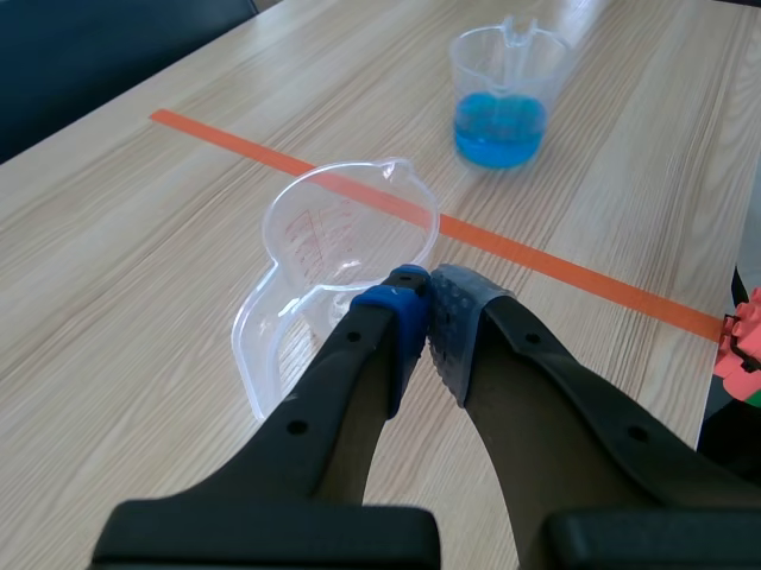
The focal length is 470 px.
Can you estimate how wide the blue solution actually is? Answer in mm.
72
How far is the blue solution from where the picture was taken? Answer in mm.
369
